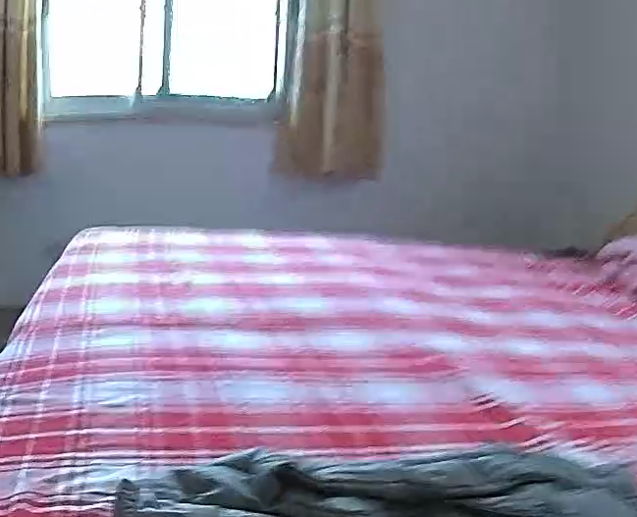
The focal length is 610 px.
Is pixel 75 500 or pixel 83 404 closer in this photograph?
pixel 75 500

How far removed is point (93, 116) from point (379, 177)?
45.04 inches

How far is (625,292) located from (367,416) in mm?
1185

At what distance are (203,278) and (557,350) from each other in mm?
664

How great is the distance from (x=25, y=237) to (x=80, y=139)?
45.0 centimetres

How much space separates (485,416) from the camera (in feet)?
2.311

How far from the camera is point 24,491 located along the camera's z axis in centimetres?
44.4

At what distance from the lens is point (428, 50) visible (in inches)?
94.40

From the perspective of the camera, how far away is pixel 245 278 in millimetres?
1181

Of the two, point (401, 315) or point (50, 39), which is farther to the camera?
point (50, 39)

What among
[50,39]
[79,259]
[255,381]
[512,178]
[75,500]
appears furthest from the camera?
[512,178]

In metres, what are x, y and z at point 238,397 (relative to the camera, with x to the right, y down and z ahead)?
(-0.090, 0.158, 0.672)

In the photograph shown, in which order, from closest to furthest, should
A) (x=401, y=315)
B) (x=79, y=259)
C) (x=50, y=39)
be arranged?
1. (x=401, y=315)
2. (x=79, y=259)
3. (x=50, y=39)

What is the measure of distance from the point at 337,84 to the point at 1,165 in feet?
4.211

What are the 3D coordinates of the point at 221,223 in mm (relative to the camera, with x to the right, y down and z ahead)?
(-379, -144, 2397)

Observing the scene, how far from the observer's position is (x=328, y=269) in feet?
4.312

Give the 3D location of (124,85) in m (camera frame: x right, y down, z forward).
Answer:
(-0.732, -0.720, 2.278)

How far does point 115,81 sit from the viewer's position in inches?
89.10

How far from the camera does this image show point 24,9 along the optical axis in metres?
1.951

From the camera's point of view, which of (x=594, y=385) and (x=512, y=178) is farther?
(x=512, y=178)

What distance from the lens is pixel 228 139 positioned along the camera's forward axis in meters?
2.329

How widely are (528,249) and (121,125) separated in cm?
182.2

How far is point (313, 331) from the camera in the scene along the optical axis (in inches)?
36.29
